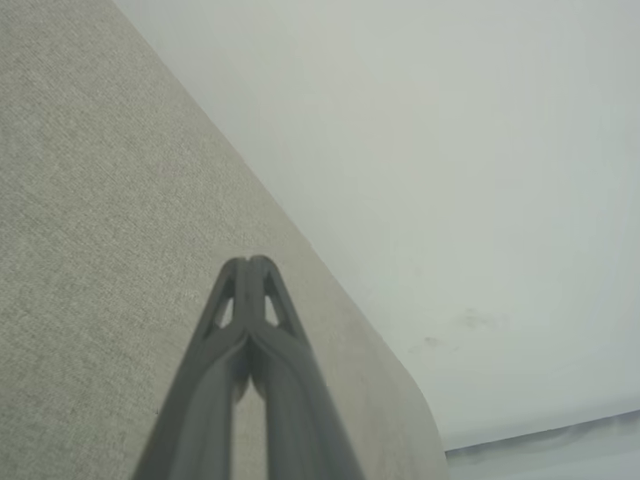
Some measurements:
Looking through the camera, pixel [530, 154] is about 27.1 in away.
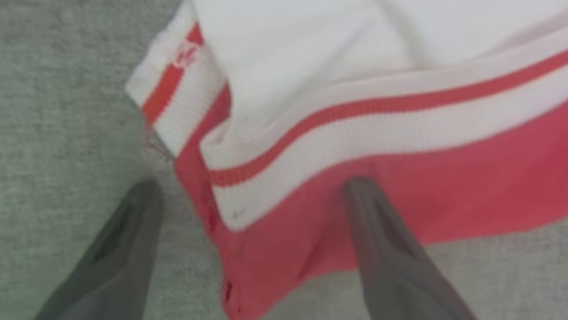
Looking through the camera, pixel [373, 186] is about 4.0 in away.
